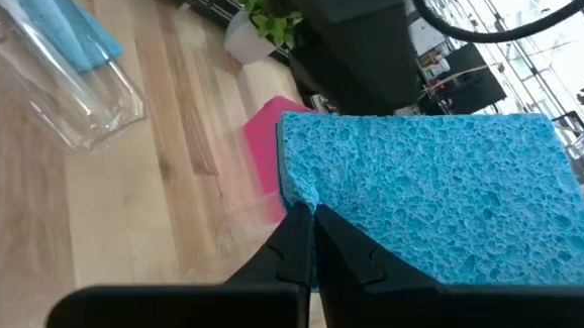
Query: From the camera's viewpoint, is the spot located at (264,143) closer in than pixel (564,83)? True or false?
Result: True.
Query: which of the spot located at (442,200) and pixel (17,105) does the camera see from farther away
Answer in a sentence.
Result: Comparing the spot located at (442,200) with pixel (17,105), the object at greater depth is pixel (17,105).
Query: Tell me the distance from the camera to pixel (544,149). Answer in a sentence.
Result: The camera depth at pixel (544,149) is 5.2 in.
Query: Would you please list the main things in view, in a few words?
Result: Sponge-like block, gripper, wooden surface, potted plant, clear plastic, pink object, black cable
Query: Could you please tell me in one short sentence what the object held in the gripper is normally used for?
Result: It looks like a sponge, which is normally used for wiping and cleaning.
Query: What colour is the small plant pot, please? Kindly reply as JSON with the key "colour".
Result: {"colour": "white"}
